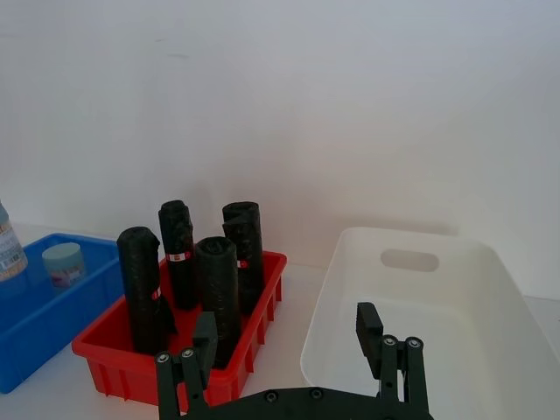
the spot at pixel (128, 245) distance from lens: 35.8cm
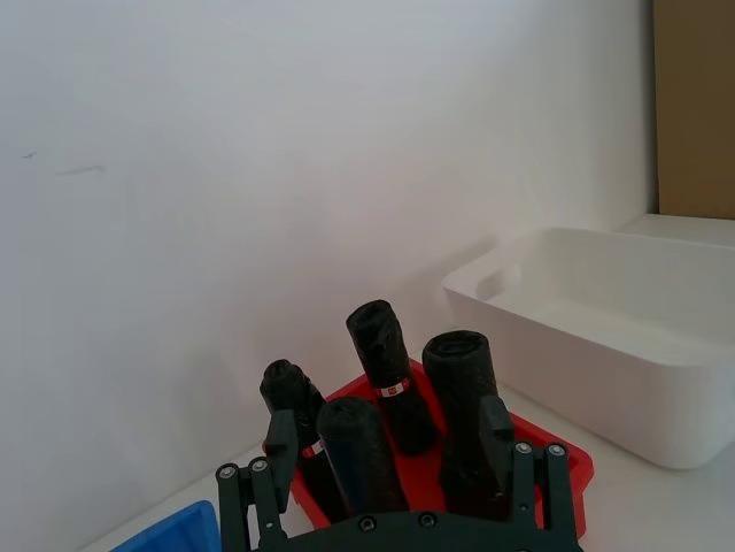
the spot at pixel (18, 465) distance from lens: 42.2cm
